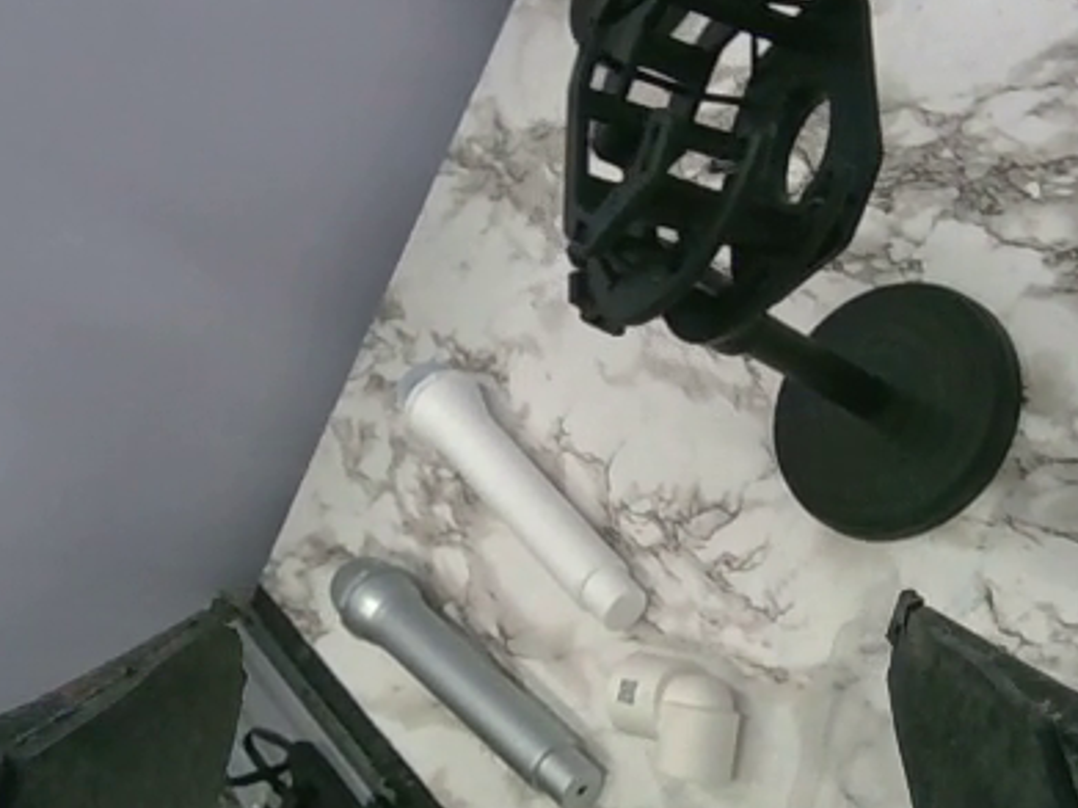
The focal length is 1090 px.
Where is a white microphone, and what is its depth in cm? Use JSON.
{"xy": [445, 404], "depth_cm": 62.6}
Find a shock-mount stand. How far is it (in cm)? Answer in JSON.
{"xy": [715, 51], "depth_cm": 30.9}
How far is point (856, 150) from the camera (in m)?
0.251
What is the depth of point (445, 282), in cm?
73.8
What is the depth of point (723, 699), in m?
0.460
